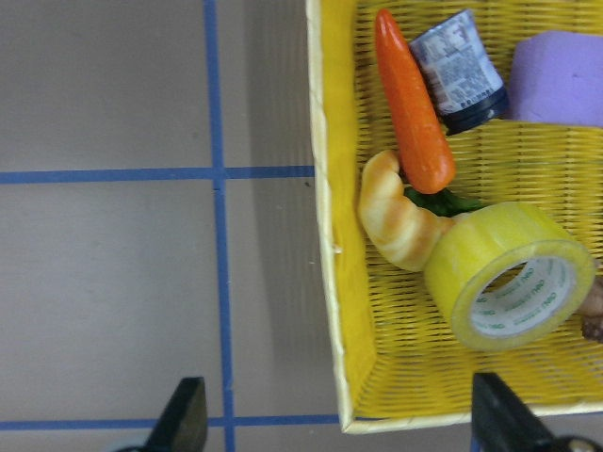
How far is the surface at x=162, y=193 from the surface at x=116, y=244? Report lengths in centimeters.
About 6.3 cm.
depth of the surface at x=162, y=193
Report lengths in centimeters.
About 37.9 cm.
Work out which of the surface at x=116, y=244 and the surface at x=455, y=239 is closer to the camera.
The surface at x=455, y=239.
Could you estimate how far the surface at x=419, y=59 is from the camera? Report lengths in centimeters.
About 32.1 cm.
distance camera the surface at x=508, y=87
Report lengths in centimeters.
About 34.6 cm.
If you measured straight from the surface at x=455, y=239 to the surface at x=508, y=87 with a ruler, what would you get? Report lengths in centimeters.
About 13.1 cm.
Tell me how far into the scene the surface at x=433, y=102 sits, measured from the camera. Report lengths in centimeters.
About 33.2 cm.
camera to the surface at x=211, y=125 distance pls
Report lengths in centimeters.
About 36.7 cm.
